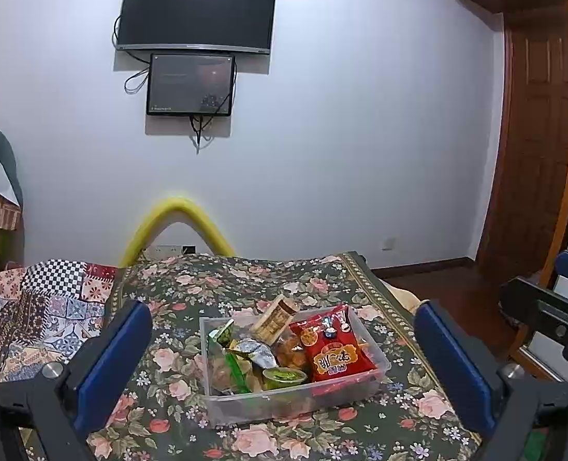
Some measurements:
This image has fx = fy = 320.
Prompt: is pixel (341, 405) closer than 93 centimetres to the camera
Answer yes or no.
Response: yes

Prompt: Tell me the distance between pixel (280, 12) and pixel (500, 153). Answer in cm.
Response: 177.0

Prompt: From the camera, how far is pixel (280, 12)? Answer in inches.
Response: 51.4

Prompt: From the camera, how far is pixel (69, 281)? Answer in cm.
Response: 82.7

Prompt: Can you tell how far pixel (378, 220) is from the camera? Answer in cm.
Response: 188.9

